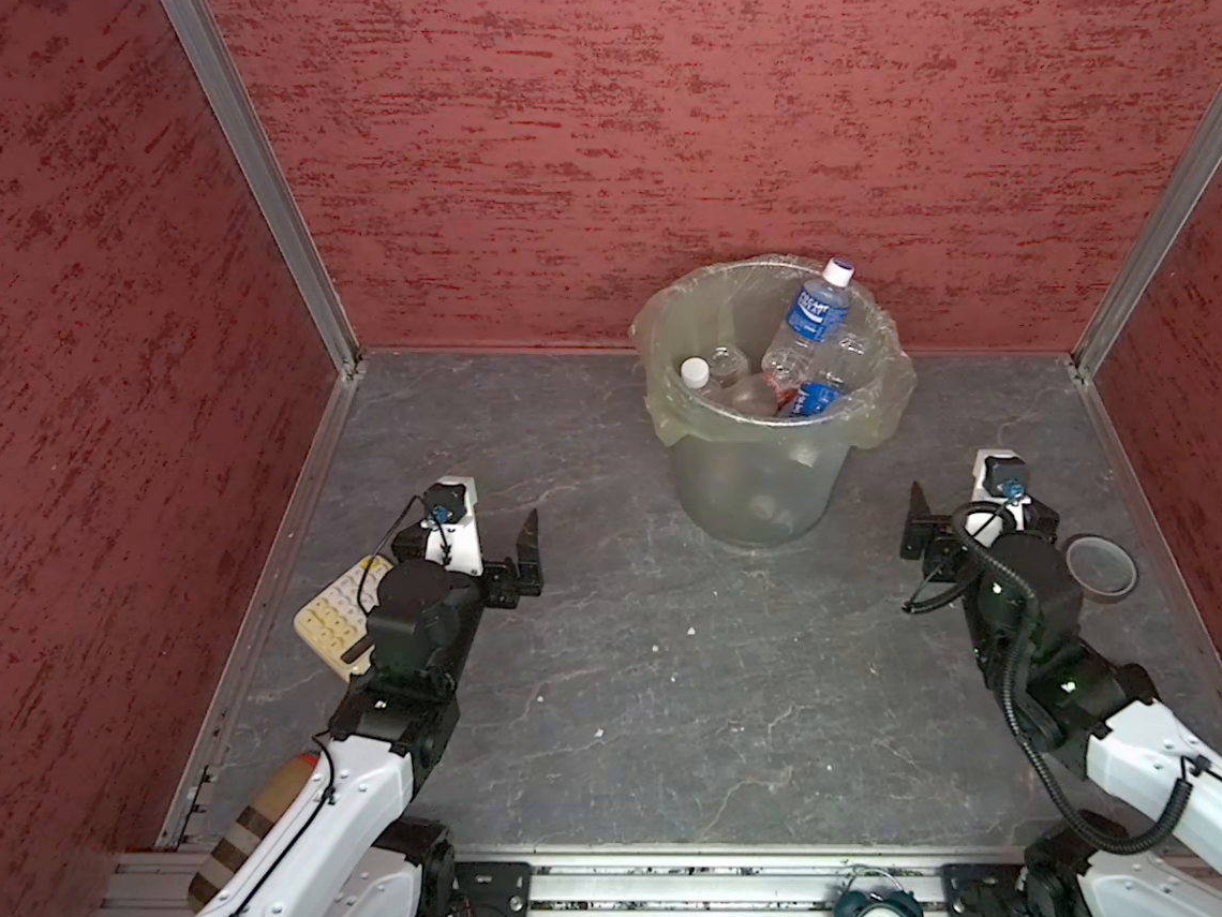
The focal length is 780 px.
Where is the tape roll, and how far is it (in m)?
(1099, 567), 1.003 m
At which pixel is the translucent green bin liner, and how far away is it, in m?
(762, 344), 0.970 m
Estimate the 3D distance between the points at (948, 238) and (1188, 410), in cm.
39.1
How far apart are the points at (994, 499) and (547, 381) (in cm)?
74.1
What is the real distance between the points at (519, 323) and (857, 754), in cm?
78.8
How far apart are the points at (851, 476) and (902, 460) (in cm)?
8.2
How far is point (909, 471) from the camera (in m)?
1.103
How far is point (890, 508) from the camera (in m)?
1.061
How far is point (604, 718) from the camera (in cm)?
88.1
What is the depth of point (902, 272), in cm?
114.1
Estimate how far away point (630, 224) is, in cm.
108.0
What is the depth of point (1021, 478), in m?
0.661
